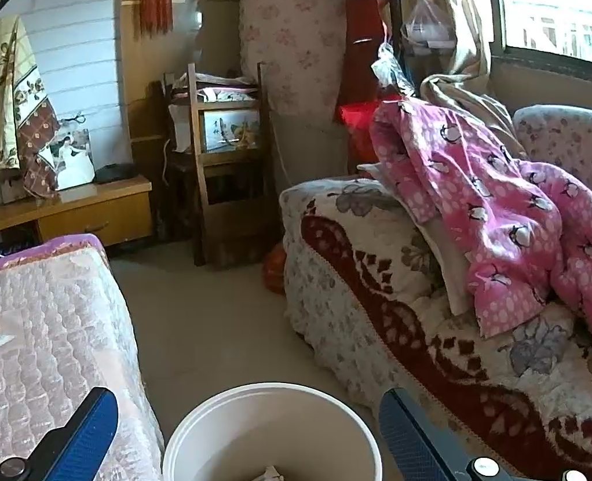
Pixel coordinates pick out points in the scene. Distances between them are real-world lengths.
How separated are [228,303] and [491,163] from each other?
1046 mm

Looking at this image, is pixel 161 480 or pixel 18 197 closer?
pixel 161 480

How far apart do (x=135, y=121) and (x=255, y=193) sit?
0.75 m

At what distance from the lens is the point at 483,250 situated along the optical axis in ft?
1.74

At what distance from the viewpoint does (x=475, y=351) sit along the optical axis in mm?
523

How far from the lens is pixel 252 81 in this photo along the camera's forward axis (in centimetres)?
160.4

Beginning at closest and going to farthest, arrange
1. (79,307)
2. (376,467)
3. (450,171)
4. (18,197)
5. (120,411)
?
(120,411) → (376,467) → (79,307) → (450,171) → (18,197)

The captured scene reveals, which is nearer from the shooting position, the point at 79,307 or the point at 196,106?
the point at 79,307

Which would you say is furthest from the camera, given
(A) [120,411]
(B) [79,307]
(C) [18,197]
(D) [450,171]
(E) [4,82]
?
(C) [18,197]

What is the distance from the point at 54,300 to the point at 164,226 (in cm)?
136.9

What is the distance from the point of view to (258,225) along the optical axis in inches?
64.21

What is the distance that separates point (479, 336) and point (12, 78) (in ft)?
6.12

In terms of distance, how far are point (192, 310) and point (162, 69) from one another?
1281 mm

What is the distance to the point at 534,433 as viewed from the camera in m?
0.39

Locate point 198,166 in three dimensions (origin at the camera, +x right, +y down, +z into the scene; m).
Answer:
(-0.398, -0.320, 1.440)

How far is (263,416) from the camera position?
49.0 centimetres

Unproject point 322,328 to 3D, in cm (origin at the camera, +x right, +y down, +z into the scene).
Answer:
(7.6, 24.0, 96.8)

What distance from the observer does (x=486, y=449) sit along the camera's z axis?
1.469 ft

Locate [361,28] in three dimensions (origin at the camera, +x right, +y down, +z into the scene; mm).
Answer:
(303, -905, 1311)

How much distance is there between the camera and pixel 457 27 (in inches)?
46.06

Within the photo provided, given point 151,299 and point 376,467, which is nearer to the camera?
point 376,467

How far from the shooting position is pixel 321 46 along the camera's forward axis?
1533mm

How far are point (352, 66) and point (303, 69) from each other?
278mm
